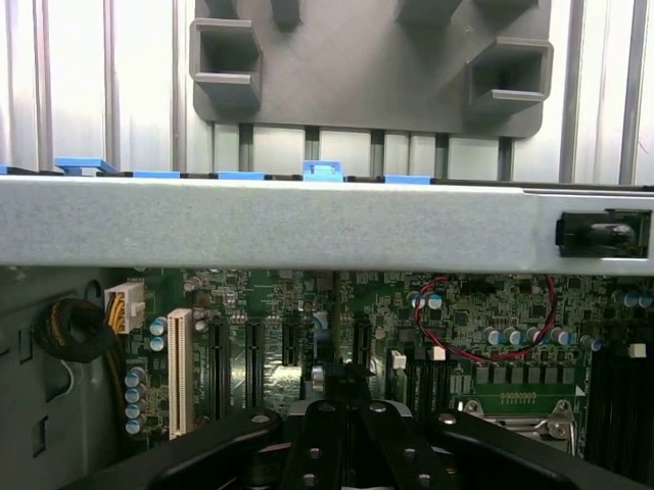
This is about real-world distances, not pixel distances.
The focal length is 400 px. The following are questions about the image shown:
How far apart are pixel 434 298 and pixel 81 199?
0.192 meters

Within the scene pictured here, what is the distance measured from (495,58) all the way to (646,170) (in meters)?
0.133

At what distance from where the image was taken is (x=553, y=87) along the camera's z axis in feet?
0.809

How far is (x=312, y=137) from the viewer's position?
24.2 cm

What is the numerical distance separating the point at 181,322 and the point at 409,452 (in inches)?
6.57

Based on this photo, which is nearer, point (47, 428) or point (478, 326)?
point (47, 428)

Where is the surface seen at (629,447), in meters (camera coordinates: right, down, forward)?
(0.185, 0.121, 0.242)

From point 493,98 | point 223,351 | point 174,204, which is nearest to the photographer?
point 174,204

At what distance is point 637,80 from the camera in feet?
0.818

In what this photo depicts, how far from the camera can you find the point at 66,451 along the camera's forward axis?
190 mm

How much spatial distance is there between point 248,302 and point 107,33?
0.177 m

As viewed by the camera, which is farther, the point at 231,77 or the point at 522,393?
the point at 522,393

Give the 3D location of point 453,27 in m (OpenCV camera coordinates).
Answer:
(0.075, -0.131, 0.234)

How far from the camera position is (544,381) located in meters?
0.238

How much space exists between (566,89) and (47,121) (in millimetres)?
314

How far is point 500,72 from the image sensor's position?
22.6 cm

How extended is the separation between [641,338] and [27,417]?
317mm

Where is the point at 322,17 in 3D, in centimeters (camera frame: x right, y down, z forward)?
(-0.2, -13.4, 23.1)

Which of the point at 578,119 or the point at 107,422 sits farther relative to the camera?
the point at 578,119

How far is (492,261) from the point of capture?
0.078 meters

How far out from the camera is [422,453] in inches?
3.09

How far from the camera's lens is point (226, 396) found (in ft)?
0.760

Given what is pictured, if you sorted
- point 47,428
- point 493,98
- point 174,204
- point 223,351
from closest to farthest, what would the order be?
point 174,204, point 47,428, point 493,98, point 223,351
